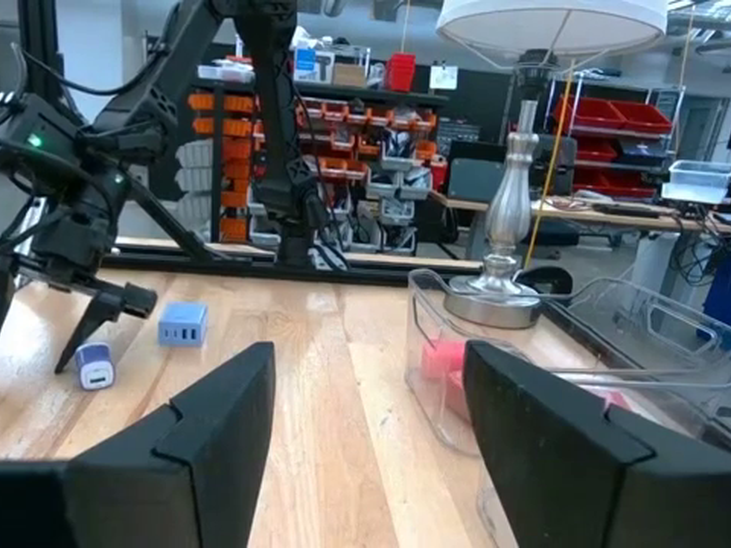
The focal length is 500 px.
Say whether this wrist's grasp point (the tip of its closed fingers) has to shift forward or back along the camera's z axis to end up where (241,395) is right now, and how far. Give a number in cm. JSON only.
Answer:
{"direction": "back", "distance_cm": 3.3}

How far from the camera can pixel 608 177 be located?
367.4 cm

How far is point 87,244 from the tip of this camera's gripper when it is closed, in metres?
0.41

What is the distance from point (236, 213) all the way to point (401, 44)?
2936 millimetres

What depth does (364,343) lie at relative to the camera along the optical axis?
1.871 feet

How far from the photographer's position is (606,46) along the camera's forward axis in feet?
1.88

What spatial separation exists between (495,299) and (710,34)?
518.7 centimetres

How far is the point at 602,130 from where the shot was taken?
354.4cm

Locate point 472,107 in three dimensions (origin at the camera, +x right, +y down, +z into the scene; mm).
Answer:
(920, -1455, 4392)

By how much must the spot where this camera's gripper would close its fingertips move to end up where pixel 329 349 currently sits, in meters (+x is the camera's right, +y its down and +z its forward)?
(-0.042, 0.065, 0.436)

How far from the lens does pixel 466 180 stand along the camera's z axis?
2309 mm

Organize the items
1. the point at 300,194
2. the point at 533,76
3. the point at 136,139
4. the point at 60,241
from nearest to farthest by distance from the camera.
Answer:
the point at 60,241 → the point at 136,139 → the point at 533,76 → the point at 300,194

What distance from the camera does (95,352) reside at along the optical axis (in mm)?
417

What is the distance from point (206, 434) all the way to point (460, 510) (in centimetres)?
32.3

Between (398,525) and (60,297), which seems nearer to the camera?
(398,525)

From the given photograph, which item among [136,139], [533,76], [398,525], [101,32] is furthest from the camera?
[101,32]

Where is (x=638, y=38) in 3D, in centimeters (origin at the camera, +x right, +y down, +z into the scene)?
(29.0, -25.1, 55.1)

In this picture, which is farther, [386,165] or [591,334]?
[386,165]

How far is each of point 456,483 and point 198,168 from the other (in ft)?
8.63

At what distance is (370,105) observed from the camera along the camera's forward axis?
7.487 ft

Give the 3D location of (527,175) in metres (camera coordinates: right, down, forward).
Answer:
(0.210, -0.129, 0.665)

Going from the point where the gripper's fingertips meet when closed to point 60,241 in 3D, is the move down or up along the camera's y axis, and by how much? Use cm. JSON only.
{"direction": "up", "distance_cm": 4.8}

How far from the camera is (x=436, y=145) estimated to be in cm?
247.8

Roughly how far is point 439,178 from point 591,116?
1789mm

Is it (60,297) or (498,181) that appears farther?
(498,181)

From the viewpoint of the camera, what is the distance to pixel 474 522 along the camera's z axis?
333mm

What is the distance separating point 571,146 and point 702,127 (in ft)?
7.76
